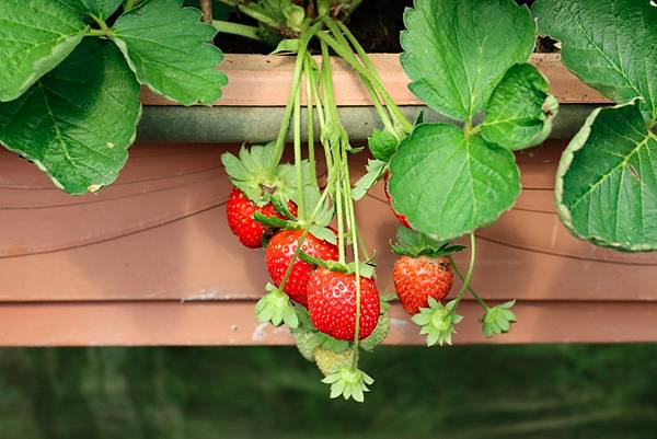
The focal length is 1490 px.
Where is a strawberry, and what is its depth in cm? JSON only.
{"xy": [256, 191], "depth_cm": 67.0}
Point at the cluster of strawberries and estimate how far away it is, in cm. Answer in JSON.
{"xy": [334, 284], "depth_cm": 63.6}
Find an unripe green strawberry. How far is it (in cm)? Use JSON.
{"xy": [377, 333], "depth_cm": 68.2}
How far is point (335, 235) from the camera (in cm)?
65.6
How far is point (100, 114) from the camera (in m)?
0.642
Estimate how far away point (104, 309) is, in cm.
78.0
